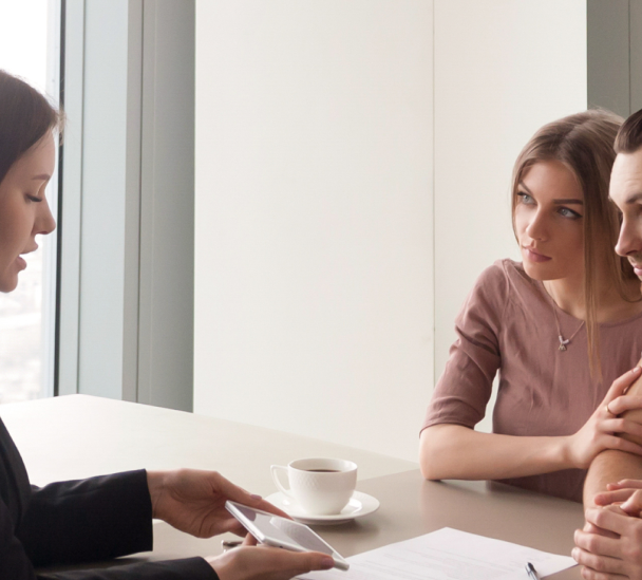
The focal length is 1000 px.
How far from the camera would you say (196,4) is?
348 cm

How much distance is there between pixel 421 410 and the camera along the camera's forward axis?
3.35m

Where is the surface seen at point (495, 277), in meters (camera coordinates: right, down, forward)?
(0.33, -0.02, 1.88)

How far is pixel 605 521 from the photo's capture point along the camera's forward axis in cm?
113

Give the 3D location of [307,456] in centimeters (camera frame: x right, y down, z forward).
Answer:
(-2, 29, 172)

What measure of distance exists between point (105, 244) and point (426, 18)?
4.30 feet

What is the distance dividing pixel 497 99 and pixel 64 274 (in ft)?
5.14

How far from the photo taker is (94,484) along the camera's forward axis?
1.27m

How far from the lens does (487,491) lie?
60.3 inches

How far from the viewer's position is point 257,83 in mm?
3455

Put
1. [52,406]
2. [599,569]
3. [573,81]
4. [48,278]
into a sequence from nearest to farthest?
[599,569] < [52,406] < [573,81] < [48,278]

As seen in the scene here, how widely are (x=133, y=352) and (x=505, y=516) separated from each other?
222 cm

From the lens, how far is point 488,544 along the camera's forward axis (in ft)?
4.09

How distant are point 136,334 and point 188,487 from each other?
2201mm

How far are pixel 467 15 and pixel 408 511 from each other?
2203mm

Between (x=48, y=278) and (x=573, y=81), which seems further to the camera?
(x=48, y=278)

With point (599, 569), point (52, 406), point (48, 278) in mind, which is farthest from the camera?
point (48, 278)

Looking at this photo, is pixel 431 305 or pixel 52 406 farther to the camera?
pixel 431 305

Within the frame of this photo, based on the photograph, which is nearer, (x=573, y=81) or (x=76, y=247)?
(x=573, y=81)

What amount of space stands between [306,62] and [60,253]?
1063mm

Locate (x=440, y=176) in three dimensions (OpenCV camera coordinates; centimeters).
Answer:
(40, -37, 332)

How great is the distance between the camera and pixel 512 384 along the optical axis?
1796 millimetres

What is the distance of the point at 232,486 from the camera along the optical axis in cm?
128
